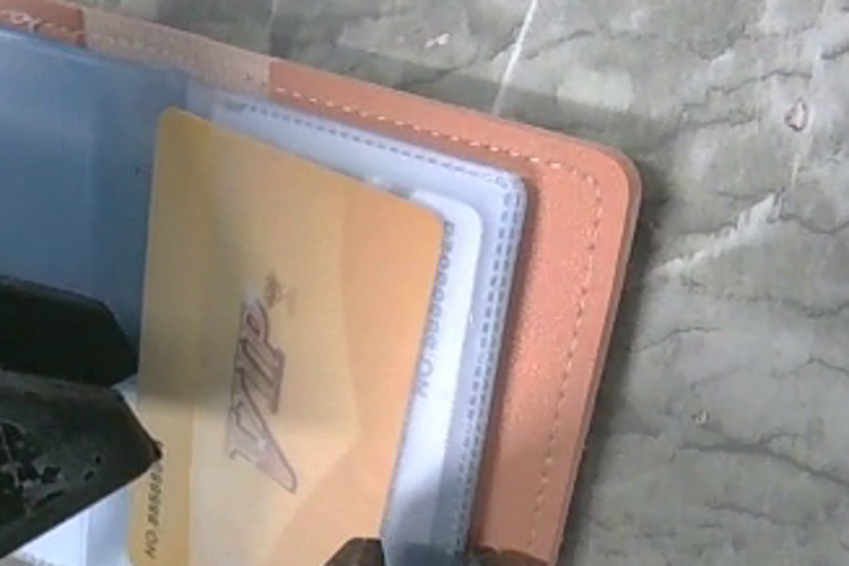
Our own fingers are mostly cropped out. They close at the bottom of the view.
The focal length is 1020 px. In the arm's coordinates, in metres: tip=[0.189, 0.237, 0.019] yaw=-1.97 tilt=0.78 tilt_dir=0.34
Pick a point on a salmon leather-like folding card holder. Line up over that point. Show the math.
Salmon leather-like folding card holder: pixel (562, 320)
Spot straight below the gripper: (447, 548)
Offset right in the picture: about 0.016 m
Offset up in the picture: about 0.036 m
Picture right, in the arm's axes = (cos(yaw), sin(yaw)) = (cos(-1.97), sin(-1.97)) = (-0.389, -0.921)
Picture up, in the arm's axes = (-sin(yaw), cos(yaw)) = (0.921, -0.389)
Move = offset right * picture right + offset up * picture up = 0.016 * (-0.389, -0.921) + 0.036 * (0.921, -0.389) = (0.027, -0.029) m
Target = tip + move = (0.189, 0.237) + (0.027, -0.029) = (0.216, 0.208) m
Distance to move = sqrt(0.027^2 + (-0.029)^2) = 0.040 m
Lined up before moving (within 0.02 m)? 0.040 >= 0.02, so no
